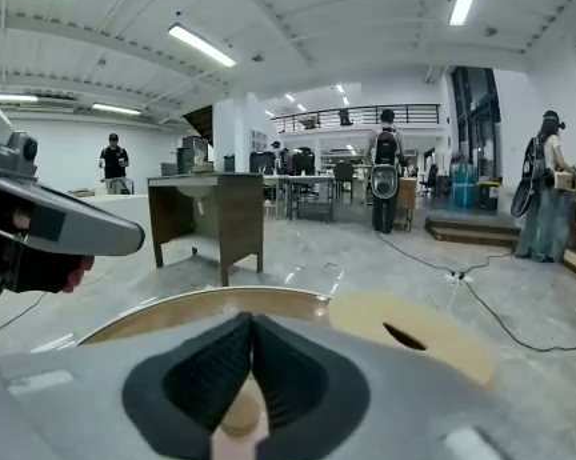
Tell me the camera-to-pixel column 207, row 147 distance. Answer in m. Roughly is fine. Around 5.2 m.
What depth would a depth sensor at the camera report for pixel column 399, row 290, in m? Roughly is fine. Around 1.4 m.
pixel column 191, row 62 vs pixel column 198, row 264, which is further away Pixel column 191, row 62.
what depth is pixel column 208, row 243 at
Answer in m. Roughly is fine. Around 1.6 m.
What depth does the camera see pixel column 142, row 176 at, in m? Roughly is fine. Around 4.8 m.
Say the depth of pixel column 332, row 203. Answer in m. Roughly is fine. Around 3.5 m.
